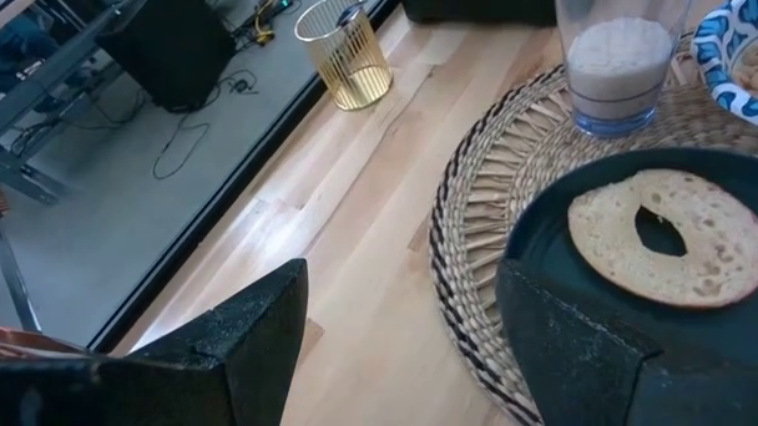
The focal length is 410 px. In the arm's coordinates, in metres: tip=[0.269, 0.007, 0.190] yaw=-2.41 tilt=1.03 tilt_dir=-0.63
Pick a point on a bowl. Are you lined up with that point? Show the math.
Bowl: at (727, 40)
Spot straight below the gripper: (485, 411)
Gap right in the image ≈ 0.227 m
Gap up in the image ≈ 0.236 m
Image right, in the arm's axes = (cos(yaw), sin(yaw)) = (cos(-2.41), sin(-2.41)) = (-0.744, -0.668)
Image up, in the arm's axes = (-sin(yaw), cos(yaw)) = (0.668, -0.744)
Move = gap right × image right + gap up × image up = 0.227 × (-0.744, -0.668) + 0.236 × (0.668, -0.744) = (-0.011, -0.327) m
Goal = tip + move = (0.269, 0.007) + (-0.011, -0.327) = (0.258, -0.320) m
Distance to move = √((-0.011)² + (-0.327)²) = 0.327 m
Lined up (within 0.02 m)? 0.327 ≥ 0.02, so no
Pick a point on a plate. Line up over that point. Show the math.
Plate: at (721, 330)
Spot straight below the gripper: (485, 411)
Gap right in the image ≈ 0.138 m
Gap up in the image ≈ 0.029 m
Image right, in the arm's axes = (cos(yaw), sin(yaw)) = (cos(-2.41), sin(-2.41)) = (-0.744, -0.668)
Image up, in the arm's axes = (-sin(yaw), cos(yaw)) = (0.668, -0.744)
Move = gap right × image right + gap up × image up = 0.138 × (-0.744, -0.668) + 0.029 × (0.668, -0.744) = (-0.083, -0.114) m
Goal = tip + move = (0.269, 0.007) + (-0.083, -0.114) = (0.186, -0.107) m
Distance to move = √((-0.083)² + (-0.114)²) = 0.141 m
Lined up to begin with (within 0.02 m)? 0.141 ≥ 0.02, so no
